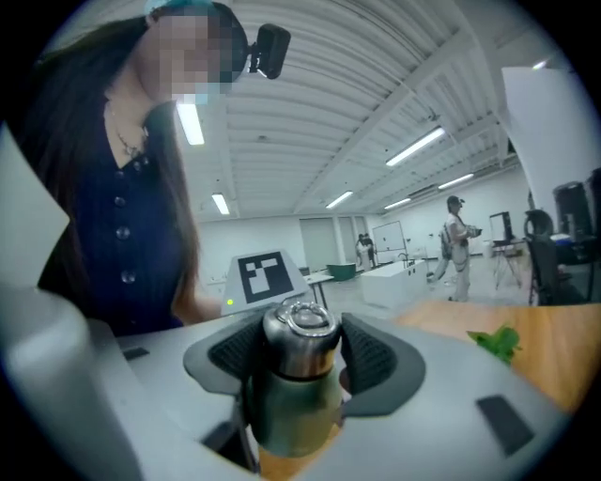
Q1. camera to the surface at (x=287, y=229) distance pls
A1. It's roughly 4.80 metres from the lens.

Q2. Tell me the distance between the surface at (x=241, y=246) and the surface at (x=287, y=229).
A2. Roughly 1.61 metres.

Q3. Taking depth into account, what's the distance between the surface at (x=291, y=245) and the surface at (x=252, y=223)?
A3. The distance is about 1.51 metres.

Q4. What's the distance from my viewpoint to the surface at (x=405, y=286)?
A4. Looks like 2.12 metres.

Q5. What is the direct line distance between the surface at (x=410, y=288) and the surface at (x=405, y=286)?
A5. Close to 0.21 metres.

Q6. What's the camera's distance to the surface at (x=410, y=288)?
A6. The surface at (x=410, y=288) sits about 2.16 metres away.

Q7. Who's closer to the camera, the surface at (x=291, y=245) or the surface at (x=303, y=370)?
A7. It looks like the surface at (x=303, y=370) is nearer.

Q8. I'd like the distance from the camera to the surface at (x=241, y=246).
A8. It's 4.31 metres away.

